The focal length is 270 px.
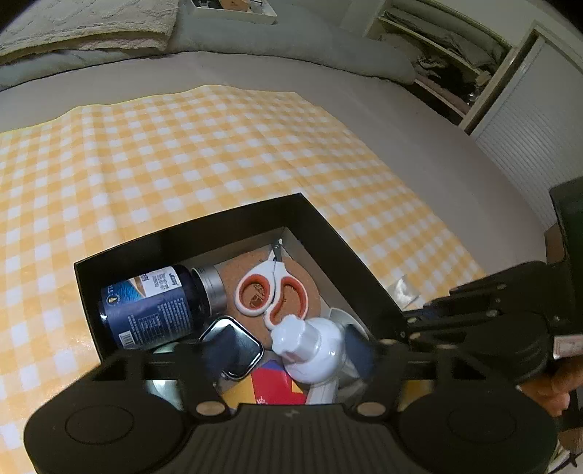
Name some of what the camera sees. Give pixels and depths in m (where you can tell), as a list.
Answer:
- dark blue jar (152,306): 0.155 m
- small tin (233,346)
- black box (203,226): 0.198 m
- red-and-yellow card (269,385): 0.181 m

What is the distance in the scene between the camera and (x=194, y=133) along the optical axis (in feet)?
1.177

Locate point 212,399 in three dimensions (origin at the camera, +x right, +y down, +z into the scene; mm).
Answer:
(-21, 36, 65)

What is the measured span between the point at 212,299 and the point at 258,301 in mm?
53

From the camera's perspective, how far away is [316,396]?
173 millimetres

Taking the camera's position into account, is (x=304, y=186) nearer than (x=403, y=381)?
No

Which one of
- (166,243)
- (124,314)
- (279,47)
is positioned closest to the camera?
(124,314)

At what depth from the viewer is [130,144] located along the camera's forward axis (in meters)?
0.306

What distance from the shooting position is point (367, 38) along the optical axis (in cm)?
101.2

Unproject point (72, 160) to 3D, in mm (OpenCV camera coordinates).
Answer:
(-290, -140, 254)

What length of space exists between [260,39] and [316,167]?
2.330 ft

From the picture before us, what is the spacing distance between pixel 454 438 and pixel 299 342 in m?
0.106

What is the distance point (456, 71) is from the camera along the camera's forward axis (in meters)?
1.053

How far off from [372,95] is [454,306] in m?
0.969

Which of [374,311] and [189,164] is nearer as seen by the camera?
[374,311]

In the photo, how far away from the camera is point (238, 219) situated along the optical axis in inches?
8.64

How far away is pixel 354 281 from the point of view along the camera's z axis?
229mm

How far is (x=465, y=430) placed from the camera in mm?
45
